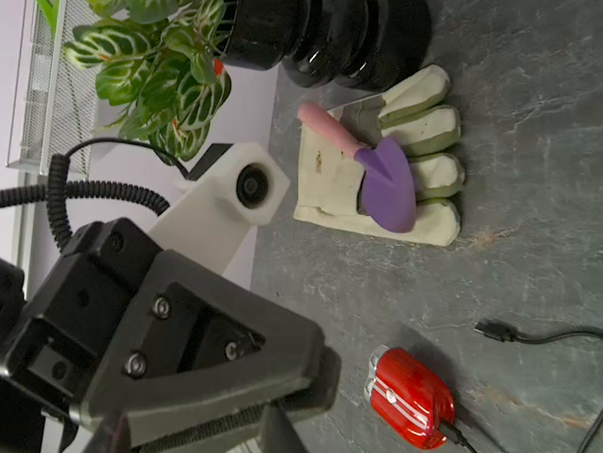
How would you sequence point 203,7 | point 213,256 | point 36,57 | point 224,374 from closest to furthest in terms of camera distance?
point 224,374, point 213,256, point 203,7, point 36,57

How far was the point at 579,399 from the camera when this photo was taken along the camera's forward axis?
29.2 cm

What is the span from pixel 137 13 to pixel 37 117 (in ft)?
1.300

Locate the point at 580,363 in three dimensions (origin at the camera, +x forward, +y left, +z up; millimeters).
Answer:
(292, -150, -71)

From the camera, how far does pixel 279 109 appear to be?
2.216 feet

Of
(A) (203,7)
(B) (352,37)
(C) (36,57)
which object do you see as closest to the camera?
(A) (203,7)

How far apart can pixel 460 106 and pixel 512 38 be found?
0.055 metres

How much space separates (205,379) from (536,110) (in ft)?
0.943

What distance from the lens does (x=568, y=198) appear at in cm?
30.2

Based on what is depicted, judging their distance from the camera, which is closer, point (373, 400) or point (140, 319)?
point (140, 319)

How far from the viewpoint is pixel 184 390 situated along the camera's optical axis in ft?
0.414

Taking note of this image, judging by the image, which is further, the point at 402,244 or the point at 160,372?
the point at 402,244

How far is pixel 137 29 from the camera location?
0.848ft

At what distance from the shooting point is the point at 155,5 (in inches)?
10.42

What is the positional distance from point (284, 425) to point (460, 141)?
323mm

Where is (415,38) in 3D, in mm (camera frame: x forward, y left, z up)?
(400, -94, 156)

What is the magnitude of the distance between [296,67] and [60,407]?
0.333 metres

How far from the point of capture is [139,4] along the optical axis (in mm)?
252

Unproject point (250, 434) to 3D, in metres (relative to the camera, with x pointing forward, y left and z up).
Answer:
(0.133, 0.017, -0.060)

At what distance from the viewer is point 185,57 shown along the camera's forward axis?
0.955 feet

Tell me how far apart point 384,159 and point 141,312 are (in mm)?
318

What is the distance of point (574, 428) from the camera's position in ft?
0.963

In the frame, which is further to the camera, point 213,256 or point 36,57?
point 36,57
